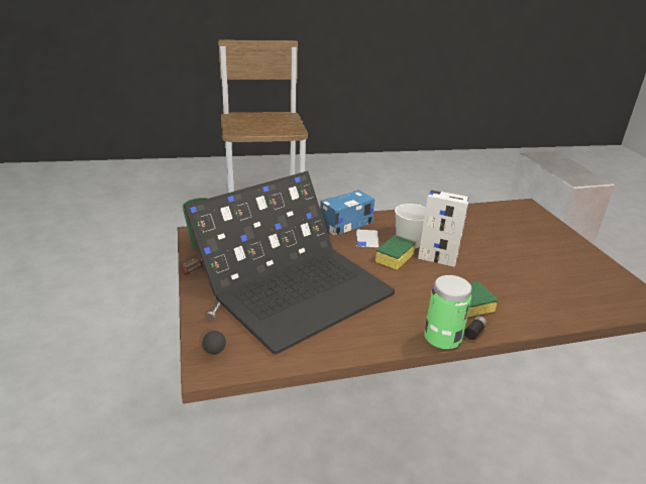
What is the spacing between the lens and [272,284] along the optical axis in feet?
3.715

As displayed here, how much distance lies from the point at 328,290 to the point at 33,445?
1101 millimetres

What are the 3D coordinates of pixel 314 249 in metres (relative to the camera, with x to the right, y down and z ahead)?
(-0.020, 0.018, 1.245)

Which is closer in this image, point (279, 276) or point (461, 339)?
point (461, 339)

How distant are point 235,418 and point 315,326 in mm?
813

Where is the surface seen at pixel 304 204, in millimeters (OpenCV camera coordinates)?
(-44, -90, 1242)

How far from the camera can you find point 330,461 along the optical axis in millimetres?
1553

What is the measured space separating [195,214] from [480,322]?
2.033 ft

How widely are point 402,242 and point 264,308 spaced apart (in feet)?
1.299

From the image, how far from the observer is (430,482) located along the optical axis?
1506 mm

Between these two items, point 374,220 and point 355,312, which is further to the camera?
point 374,220

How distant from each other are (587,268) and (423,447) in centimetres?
74.3

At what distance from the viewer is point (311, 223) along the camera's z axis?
1.248 metres

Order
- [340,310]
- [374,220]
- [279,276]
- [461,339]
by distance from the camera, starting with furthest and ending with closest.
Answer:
[374,220]
[279,276]
[340,310]
[461,339]

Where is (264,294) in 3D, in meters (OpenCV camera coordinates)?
(-0.122, 0.112, 1.100)

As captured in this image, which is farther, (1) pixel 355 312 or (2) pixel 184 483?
(2) pixel 184 483

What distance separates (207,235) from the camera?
109.7 centimetres

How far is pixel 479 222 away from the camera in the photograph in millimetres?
1452

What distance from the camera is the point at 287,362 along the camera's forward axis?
0.947 m

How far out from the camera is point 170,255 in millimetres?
2494

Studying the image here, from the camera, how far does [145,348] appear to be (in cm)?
193.8

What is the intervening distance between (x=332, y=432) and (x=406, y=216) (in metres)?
0.754

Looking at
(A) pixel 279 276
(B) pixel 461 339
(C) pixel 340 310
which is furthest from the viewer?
(A) pixel 279 276
